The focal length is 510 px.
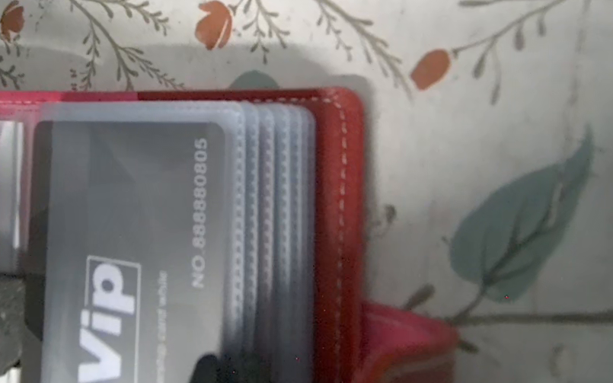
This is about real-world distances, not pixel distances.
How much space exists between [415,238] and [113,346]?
0.063 m

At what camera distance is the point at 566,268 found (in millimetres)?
99

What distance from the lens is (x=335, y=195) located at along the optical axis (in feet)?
0.342

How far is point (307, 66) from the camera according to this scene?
112mm

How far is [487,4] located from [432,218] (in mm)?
40

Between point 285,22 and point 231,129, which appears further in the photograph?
point 285,22

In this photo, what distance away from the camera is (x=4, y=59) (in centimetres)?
14.9

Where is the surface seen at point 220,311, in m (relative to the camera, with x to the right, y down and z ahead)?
(-0.016, 0.019, 0.094)

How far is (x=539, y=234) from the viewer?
0.099 m

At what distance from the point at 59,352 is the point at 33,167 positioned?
3.7cm

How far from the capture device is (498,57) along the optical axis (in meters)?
0.099

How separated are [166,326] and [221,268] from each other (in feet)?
0.053

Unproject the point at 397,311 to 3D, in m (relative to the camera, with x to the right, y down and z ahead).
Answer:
(0.017, 0.021, 0.109)

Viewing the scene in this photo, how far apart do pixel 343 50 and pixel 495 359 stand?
6.1 centimetres

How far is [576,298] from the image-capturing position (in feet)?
0.323

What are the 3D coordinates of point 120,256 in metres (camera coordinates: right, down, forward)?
(-0.037, 0.012, 0.100)

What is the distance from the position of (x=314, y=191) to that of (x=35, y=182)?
0.062 meters

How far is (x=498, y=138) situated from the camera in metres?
0.100

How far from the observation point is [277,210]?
97mm
